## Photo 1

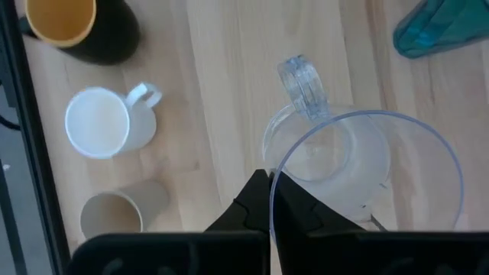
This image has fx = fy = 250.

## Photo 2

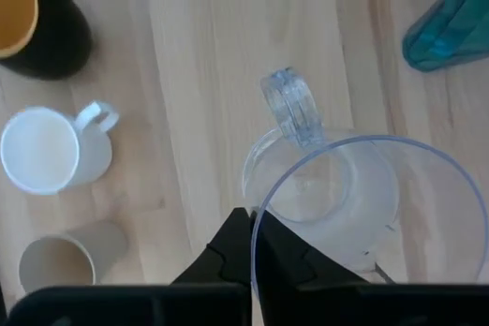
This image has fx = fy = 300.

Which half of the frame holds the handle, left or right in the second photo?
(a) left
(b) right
(a) left
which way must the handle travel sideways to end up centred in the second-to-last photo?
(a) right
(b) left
(a) right
